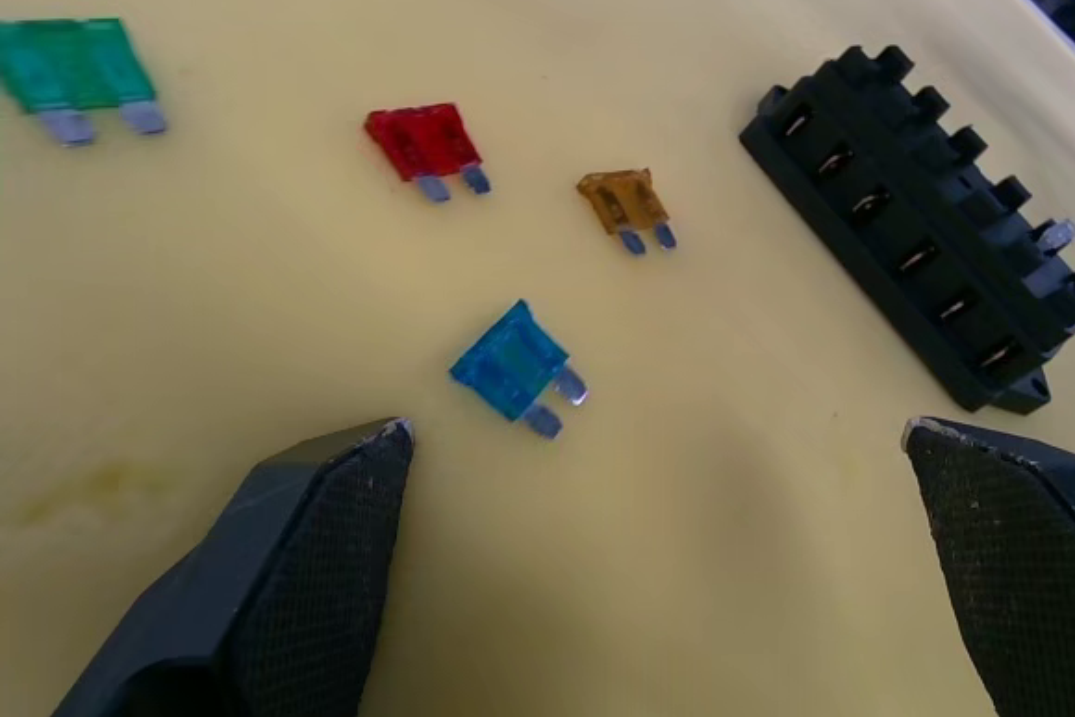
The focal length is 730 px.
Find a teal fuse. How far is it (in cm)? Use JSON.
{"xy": [510, 360], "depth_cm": 11.5}
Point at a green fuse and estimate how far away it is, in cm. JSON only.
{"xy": [69, 65], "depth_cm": 10.3}
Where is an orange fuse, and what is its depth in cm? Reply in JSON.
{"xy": [619, 201], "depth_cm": 15.3}
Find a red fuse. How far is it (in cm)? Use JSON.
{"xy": [421, 138], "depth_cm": 12.9}
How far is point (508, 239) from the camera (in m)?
0.132
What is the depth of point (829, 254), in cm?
20.4
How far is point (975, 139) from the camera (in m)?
0.196
